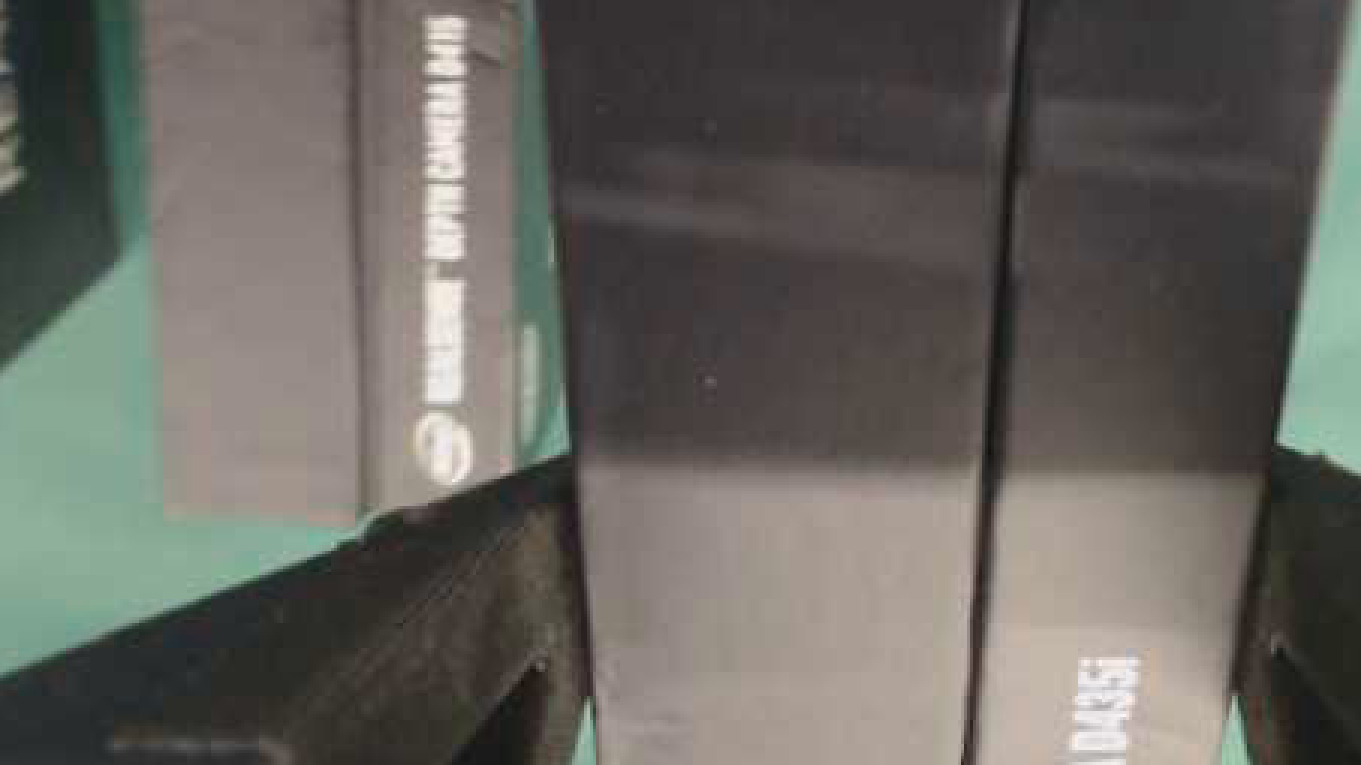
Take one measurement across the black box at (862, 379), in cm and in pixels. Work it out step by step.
Real size: about 4.5 cm
Edges: (570, 379), (1284, 379)
Size in the image = 1284 - 570 = 714 px
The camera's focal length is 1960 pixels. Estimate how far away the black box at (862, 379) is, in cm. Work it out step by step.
Depth = focal length * real size / size in the image = 1960 * 4.5 / 714 = 12.4 cm
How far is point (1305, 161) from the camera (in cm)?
11.3
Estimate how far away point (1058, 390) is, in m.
0.123
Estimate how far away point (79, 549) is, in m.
0.406
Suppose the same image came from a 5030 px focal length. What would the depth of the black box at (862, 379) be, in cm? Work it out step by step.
Depth = focal length * real size / size in the image = 5030 * 4.5 / 714 = 31.7 cm
